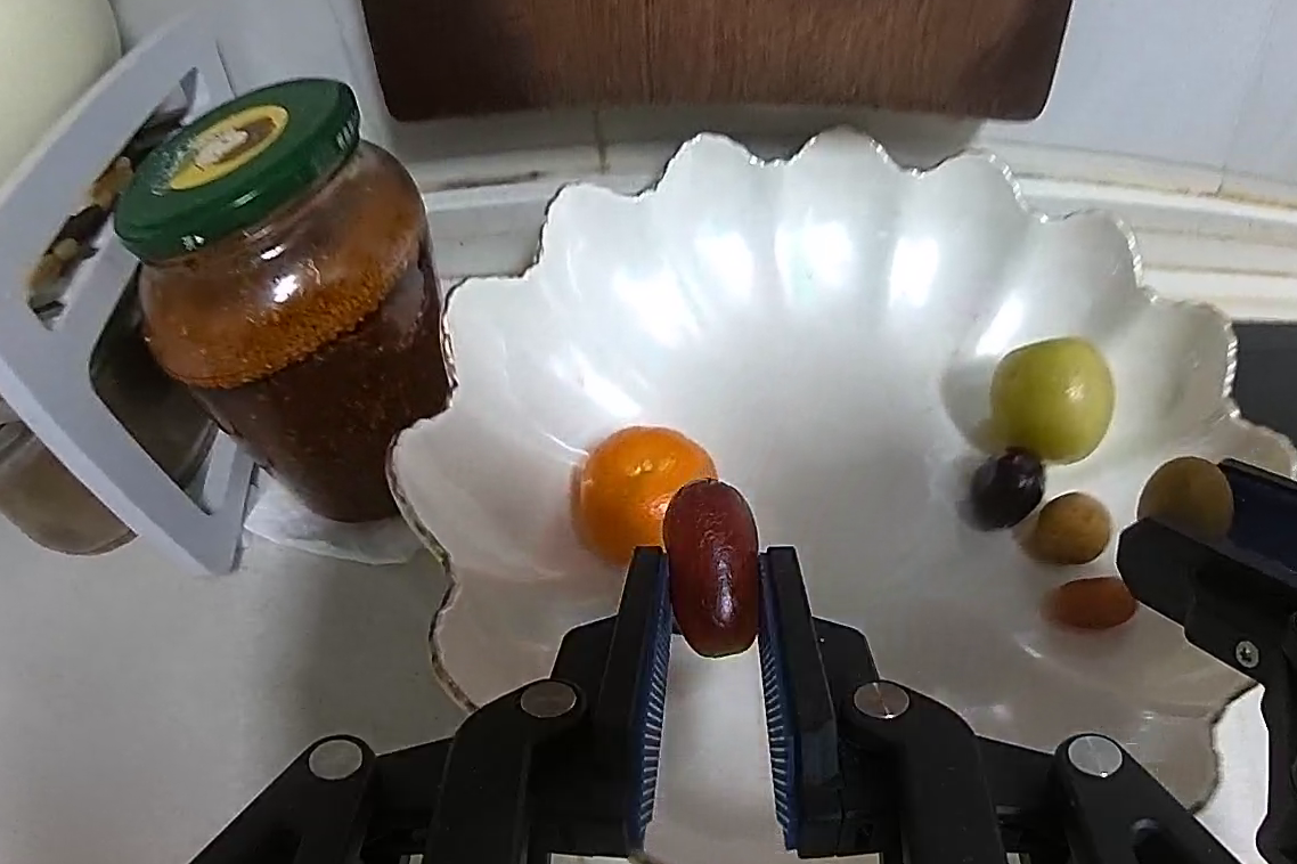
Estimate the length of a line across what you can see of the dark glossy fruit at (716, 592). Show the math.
Real size ≈ 3.1 cm
Endpoints: (703, 480), (724, 655)
Apparent size = √((724 − 703)² + (655 − 480)²) = 176 px
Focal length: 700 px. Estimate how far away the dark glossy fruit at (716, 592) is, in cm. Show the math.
Distance = focal length × real size / apparent size = 700 × 3.1 / 176 = 12.3 cm
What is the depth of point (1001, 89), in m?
0.242
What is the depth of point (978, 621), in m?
0.211
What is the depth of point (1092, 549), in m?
0.208
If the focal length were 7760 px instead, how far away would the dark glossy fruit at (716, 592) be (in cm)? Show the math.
Distance = focal length × real size / apparent size = 7760 × 3.1 / 176 = 136.7 cm
